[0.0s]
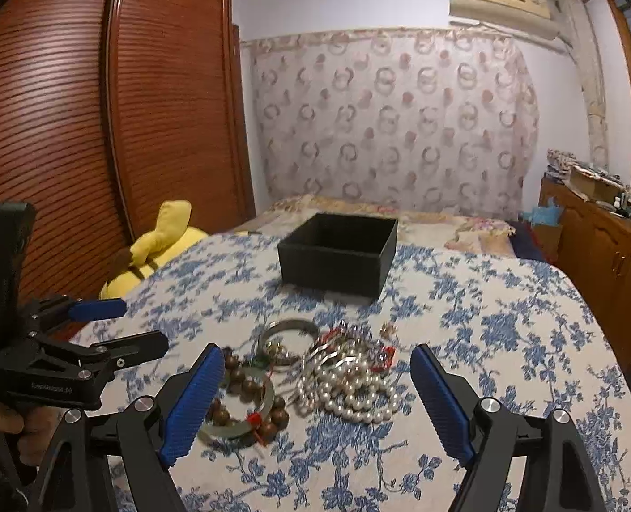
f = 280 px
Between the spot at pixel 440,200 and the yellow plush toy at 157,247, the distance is 2.0 meters.
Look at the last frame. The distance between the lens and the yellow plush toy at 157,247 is 0.7 meters.
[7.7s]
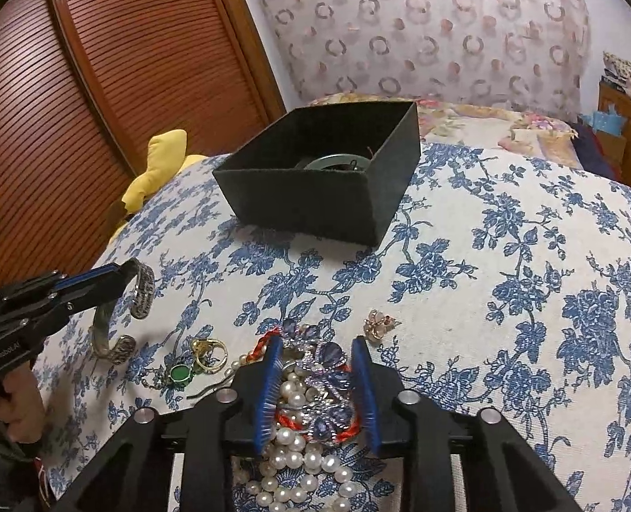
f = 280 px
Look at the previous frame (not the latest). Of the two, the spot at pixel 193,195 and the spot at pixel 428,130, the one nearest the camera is the spot at pixel 193,195.
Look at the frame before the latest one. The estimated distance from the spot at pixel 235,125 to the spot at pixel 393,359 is 1.4 meters.
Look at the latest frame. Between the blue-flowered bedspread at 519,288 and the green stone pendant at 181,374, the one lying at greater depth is the green stone pendant.
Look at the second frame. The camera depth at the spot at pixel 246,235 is 0.2 meters.
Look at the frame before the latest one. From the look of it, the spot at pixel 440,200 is 2.0 meters from the camera.
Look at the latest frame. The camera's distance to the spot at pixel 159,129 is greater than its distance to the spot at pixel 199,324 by 0.6 meters.
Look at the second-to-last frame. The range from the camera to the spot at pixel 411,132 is 1.9 meters.
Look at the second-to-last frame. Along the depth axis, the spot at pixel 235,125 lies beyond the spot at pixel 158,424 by 1.3 meters.
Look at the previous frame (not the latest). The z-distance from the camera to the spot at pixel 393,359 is 0.2 meters.
